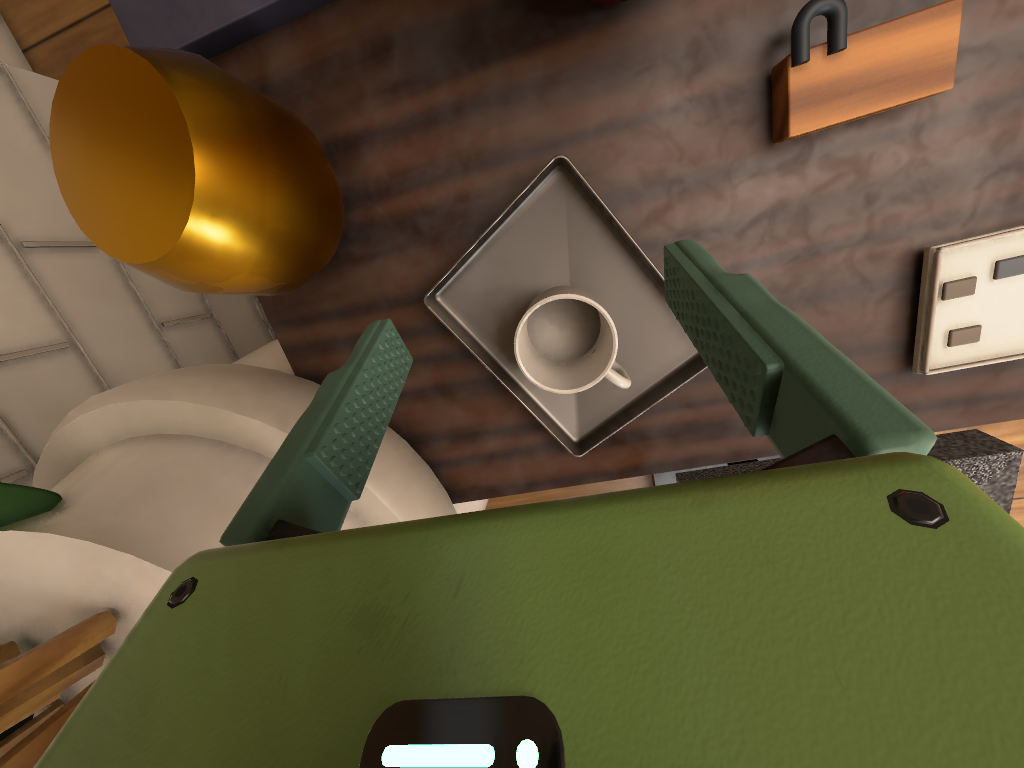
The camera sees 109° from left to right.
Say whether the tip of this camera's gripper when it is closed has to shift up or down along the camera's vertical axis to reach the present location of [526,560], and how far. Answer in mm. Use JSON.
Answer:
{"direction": "down", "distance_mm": 50}

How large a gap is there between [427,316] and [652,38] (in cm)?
33.7

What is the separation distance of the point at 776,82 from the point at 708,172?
3.08 inches

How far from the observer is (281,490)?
8.6cm

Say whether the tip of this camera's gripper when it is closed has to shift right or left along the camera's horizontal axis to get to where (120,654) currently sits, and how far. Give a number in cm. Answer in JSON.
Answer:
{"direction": "left", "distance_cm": 5.8}

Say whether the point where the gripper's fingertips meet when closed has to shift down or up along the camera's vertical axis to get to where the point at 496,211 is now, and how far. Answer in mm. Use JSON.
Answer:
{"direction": "up", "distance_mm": 153}

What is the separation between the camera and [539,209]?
1.244 ft

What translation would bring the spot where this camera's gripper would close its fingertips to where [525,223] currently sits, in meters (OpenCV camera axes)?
(0.010, -0.140, 0.242)

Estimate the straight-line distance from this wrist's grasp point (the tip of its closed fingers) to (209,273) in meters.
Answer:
0.29

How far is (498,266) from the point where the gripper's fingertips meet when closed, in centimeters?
28.0

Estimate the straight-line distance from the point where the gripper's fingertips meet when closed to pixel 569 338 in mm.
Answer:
281

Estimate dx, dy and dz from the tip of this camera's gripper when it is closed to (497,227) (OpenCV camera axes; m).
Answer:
(-0.020, -0.136, 0.243)

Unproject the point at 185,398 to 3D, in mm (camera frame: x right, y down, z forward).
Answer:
(-356, 16, 400)

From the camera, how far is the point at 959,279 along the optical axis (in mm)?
348

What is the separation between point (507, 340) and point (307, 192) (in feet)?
0.77

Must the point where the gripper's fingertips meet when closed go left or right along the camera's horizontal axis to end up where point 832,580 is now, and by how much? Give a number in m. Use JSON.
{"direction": "right", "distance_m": 0.026}

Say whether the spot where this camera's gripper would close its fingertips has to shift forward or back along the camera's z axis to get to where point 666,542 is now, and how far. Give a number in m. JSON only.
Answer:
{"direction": "back", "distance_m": 0.102}

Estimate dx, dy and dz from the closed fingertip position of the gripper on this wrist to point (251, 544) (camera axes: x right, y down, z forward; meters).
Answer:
(-0.047, 0.055, -0.083)

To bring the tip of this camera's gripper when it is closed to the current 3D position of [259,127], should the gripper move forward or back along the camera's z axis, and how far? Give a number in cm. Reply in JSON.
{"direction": "forward", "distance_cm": 12.7}

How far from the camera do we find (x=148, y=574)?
0.30 meters
